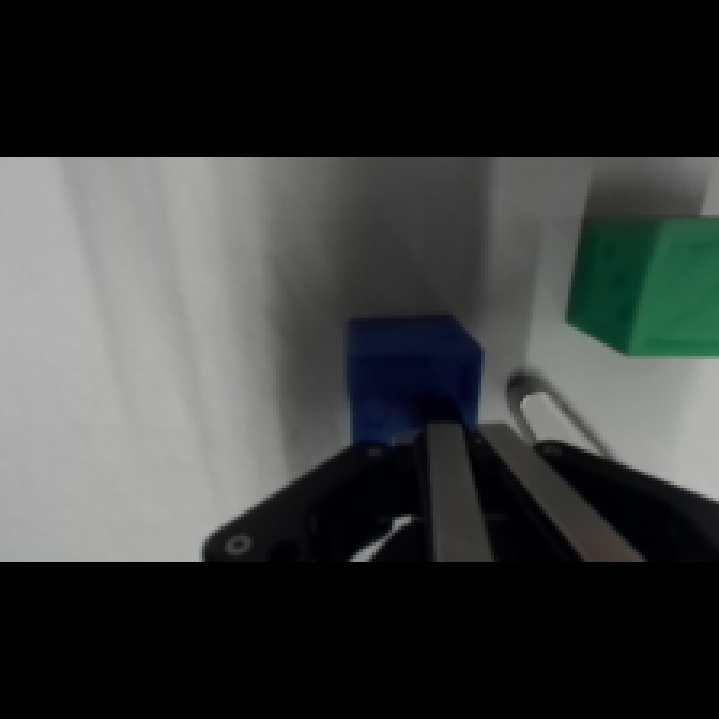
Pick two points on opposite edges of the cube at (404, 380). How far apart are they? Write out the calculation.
Physical size ≈ 5.4 cm
Edges: (348, 380), (479, 380)
Size in pixels = 479 - 348 = 131 px
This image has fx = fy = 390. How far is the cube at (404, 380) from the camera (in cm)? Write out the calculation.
Distance = focal length * physical size / size in pixels = 390 * 5.4 / 131 = 16.1 cm
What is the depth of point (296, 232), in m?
0.187
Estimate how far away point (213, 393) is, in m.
0.215
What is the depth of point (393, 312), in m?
0.202
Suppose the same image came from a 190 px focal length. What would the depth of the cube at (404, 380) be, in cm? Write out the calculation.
Distance = focal length * physical size / size in pixels = 190 * 5.4 / 131 = 7.8 cm
